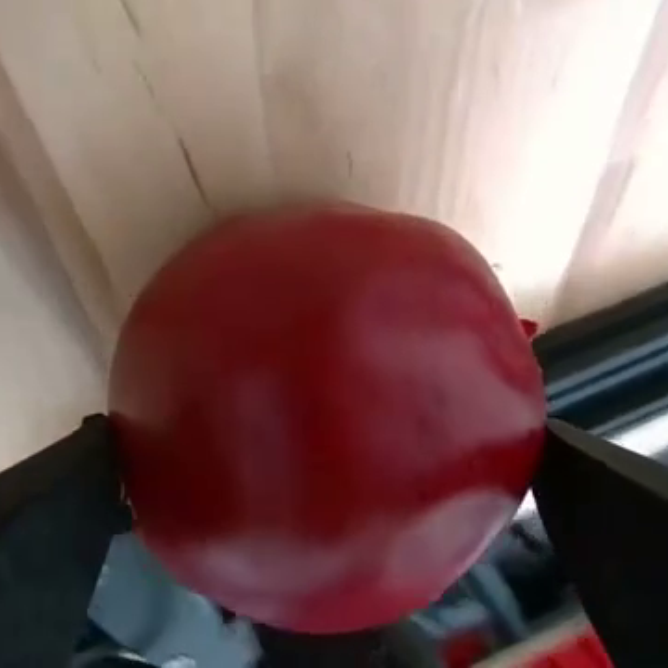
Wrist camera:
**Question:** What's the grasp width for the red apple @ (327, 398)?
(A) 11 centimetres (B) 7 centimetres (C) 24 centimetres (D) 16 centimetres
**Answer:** B

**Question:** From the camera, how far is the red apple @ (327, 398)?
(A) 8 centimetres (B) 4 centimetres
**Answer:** A

